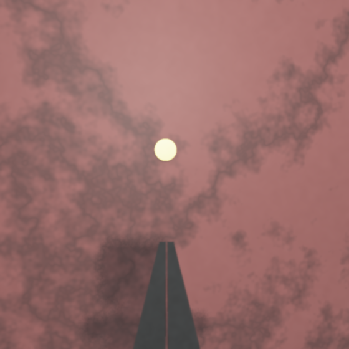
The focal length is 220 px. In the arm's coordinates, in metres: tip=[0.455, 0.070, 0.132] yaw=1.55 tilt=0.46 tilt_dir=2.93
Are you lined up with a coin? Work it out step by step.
Coin: at (165, 149)
Where the gripper would land: (156, 207)
Offset right in the image ≈ 0.009 m
Offset up in the image ≈ 0.051 m
Image right, in the arm's axes = (cos(yaw), sin(yaw)) = (cos(1.55), sin(1.55)) = (0.021, 1.000)
Image up, in the arm's axes = (-sin(yaw), cos(yaw)) = (-1.000, 0.021)
Move = offset right × image right + offset up × image up = 0.009 × (0.021, 1.000) + 0.051 × (-1.000, 0.021) = (-0.051, 0.010) m
Target = tip + move = (0.455, 0.070) + (-0.051, 0.010) = (0.404, 0.080) m
Distance to move = √((-0.051)² + 0.010²) = 0.052 m
Lined up (within 0.02 m)? 0.052 ≥ 0.02, so no
